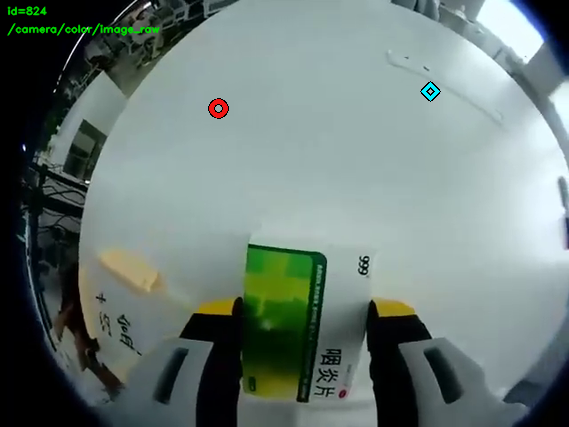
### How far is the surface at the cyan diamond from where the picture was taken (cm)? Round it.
17 cm

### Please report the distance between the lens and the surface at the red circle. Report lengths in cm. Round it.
16 cm

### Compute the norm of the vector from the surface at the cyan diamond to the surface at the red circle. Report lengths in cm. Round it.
26 cm

